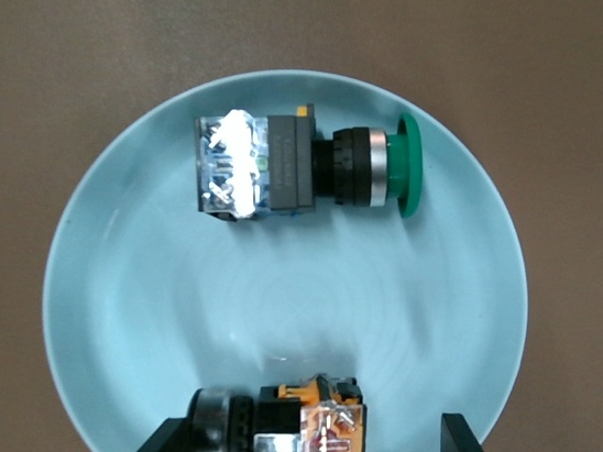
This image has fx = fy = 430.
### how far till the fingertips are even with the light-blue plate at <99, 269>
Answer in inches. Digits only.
0.4

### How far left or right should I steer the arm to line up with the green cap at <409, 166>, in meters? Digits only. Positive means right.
0.033

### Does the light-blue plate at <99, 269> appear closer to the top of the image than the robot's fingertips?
yes

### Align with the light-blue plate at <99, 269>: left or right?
left

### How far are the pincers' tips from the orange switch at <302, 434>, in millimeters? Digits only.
12

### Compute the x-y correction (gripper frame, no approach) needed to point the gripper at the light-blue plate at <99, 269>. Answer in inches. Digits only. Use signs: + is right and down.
(-3.4, -2.3)

